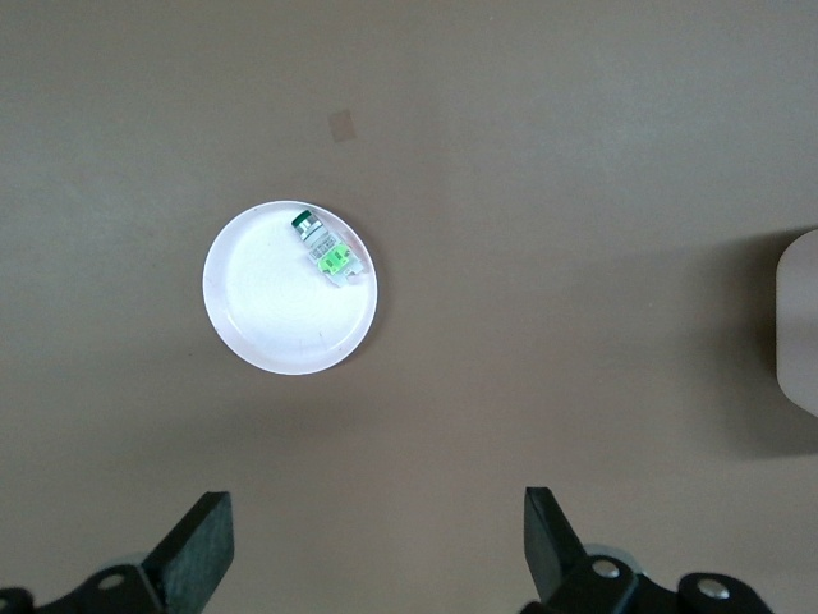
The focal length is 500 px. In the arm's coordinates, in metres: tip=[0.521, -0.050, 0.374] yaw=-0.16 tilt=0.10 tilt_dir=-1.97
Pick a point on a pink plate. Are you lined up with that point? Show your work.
Pink plate: pixel (275, 338)
Spot straight below the gripper: (412, 304)
Error right in the image ≈ -0.152 m
Error up in the image ≈ -0.036 m
Image right, in the arm's axes = (cos(yaw), sin(yaw)) = (cos(-0.16), sin(-0.16)) = (0.987, -0.159)
Image up, in the arm's axes = (-sin(yaw), cos(yaw)) = (0.159, 0.987)
Move = error right × image right + error up × image up = -0.152 × (0.987, -0.159) + (-0.036) × (0.159, 0.987) = (-0.156, -0.011) m
Target = tip + move = (0.521, -0.050) + (-0.156, -0.011) = (0.365, -0.061) m
Distance to move = √((-0.156)² + (-0.011)²) = 0.156 m
Lined up (within 0.02 m)? 0.156 ≥ 0.02, so no
